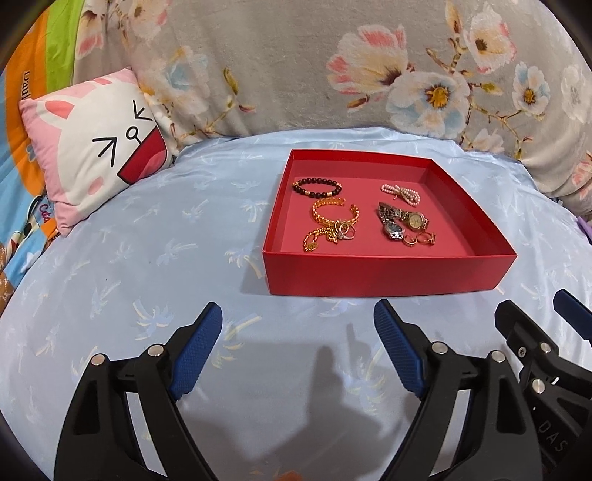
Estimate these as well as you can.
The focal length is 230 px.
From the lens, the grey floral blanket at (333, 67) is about 0.376 m away.
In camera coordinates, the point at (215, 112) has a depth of 0.473 m.
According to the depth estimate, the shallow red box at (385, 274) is 0.163 m from the camera.
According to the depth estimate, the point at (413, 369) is 0.063 m from the camera.
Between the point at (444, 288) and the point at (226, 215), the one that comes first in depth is the point at (444, 288).
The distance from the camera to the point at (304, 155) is 0.344 m.
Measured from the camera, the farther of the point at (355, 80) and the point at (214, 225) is the point at (355, 80).
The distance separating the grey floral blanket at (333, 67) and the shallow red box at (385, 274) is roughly 0.447 m.
